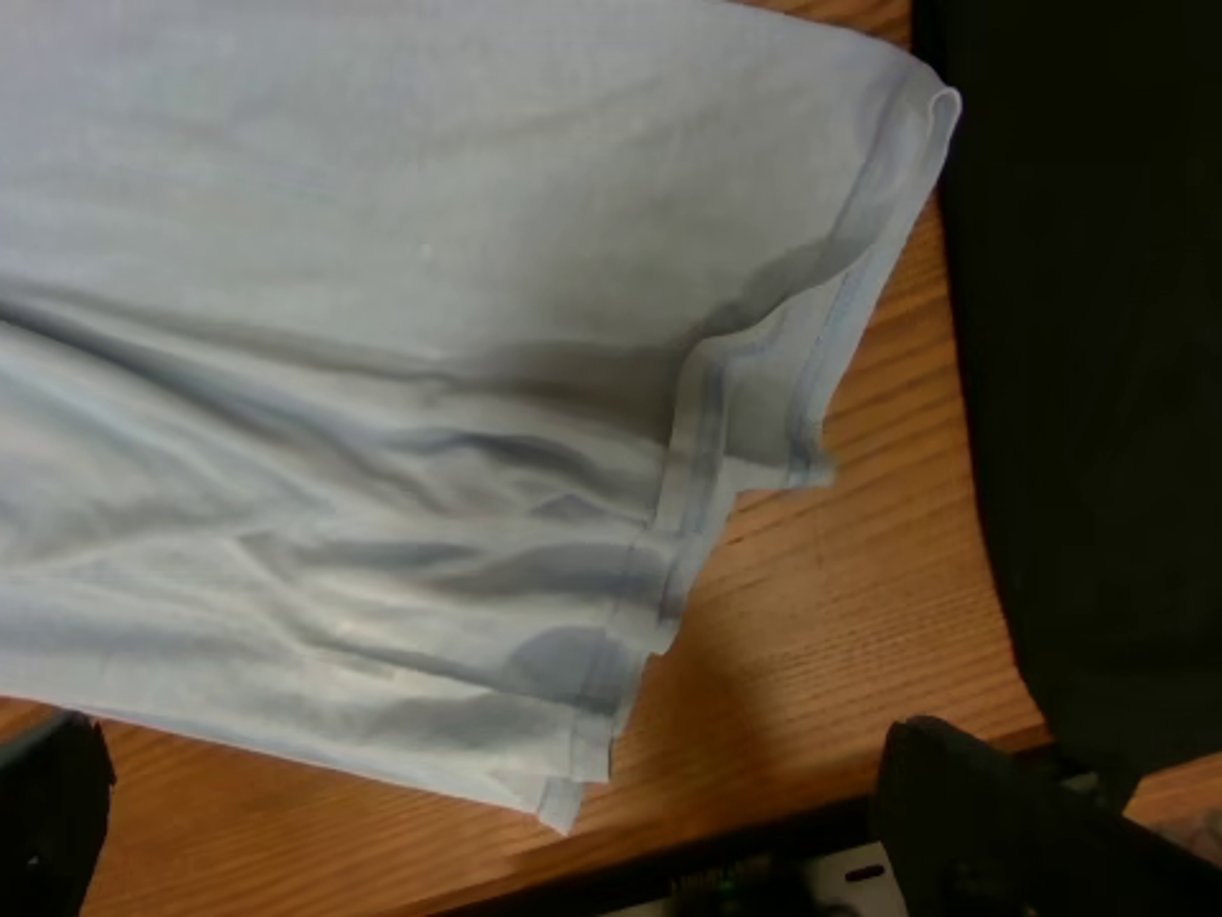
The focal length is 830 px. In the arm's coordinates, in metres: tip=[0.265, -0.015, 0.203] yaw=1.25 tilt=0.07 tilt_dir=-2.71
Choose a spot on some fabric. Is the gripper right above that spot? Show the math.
Fabric: at (276, 329)
Going straight down, the gripper lands at: (523, 332)
Offset right in the picture ≈ -0.089 m
Offset up in the picture ≈ 0.000 m
Picture right, in the arm's axes = (cos(yaw), sin(yaw)) = (cos(1.25), sin(1.25)) = (0.315, 0.949)
Picture up, in the arm's axes = (-sin(yaw), cos(yaw)) = (-0.949, 0.315)
Move = offset right · picture right + offset up · picture up = -0.089 · (0.315, 0.949) + 0.000 · (-0.949, 0.315) = (-0.028, -0.084) m
New position = tip + move = (0.265, -0.015) + (-0.028, -0.084) = (0.237, -0.099) m
Length of the move = √((-0.028)² + (-0.084)²) = 0.089 m
Lined up (within 0.02 m)? 0.089 ≥ 0.02, so no
